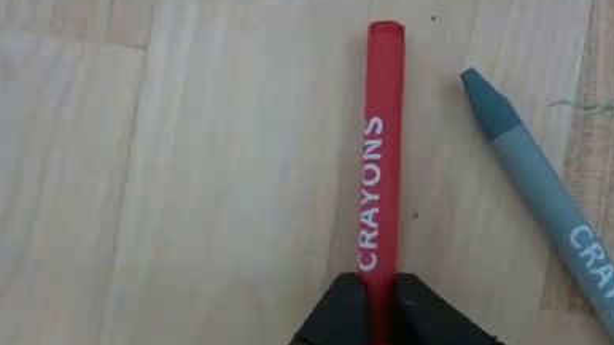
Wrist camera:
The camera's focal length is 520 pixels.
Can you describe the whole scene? A red crayon and a grey-blue crayon lie on a light wooden surface, both with white lettering. Dark gripper fingers reach in from the bottom edge around the lower part of the red one. There are a few small dark specks and a faint greenish mark on the wood.
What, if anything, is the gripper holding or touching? The dark gripper fingers are closed around, or nearly around, the red crayon.
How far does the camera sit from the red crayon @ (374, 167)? Approx. 104 mm.
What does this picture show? It shows a close view of two crayons, one red and one grey-blue, on a pale wooden surface with a dark gripper at the bottom.
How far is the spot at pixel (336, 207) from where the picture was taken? Approx. 109 mm.
